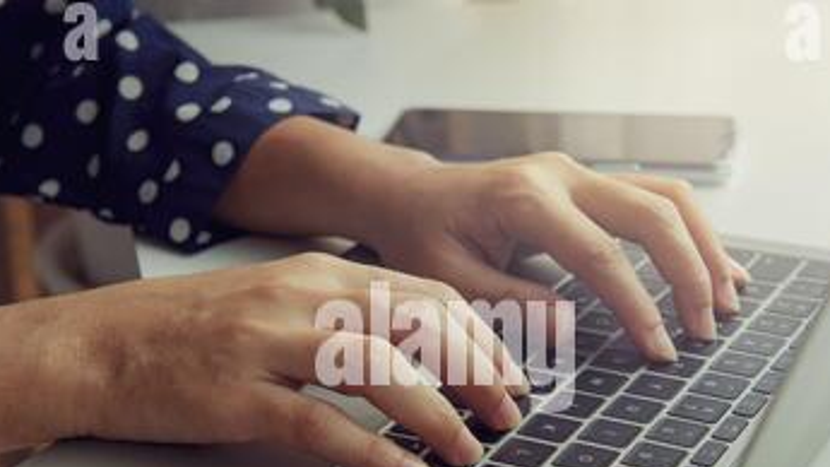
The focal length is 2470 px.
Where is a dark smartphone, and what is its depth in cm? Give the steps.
Position in the image: (576, 138)
Edge pixels: (393, 128), (732, 148)
Apparent span = √((732 − 393)² + (148 − 128)²) = 340 px
Physical span ≈ 14.8 cm
Depth = focal length × physical span ÷ apparent span = 2470 × 14.8 ÷ 340 = 107.5 cm
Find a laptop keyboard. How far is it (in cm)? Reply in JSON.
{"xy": [573, 456], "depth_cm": 80.7}
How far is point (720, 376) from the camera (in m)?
0.86
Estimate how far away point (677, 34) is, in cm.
124.3
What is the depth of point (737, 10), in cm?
127.2
